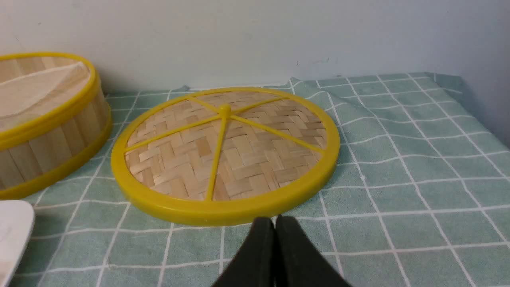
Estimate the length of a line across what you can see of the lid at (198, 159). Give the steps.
Physical size ≈ 24.0 cm
Edge pixels: (111, 168), (340, 145)
Apparent size = √((340 − 111)² + (168 − 145)²) = 230 px
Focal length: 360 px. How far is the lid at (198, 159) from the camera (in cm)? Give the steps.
Distance from the camera = focal length × physical size / apparent size = 360 × 24.0 / 230 = 37.6 cm
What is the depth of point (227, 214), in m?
0.32
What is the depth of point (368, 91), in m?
0.52
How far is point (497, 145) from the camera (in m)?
0.40
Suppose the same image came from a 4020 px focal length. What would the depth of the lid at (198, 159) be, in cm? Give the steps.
Distance from the camera = focal length × physical size / apparent size = 4020 × 24.0 / 230 = 419.5 cm
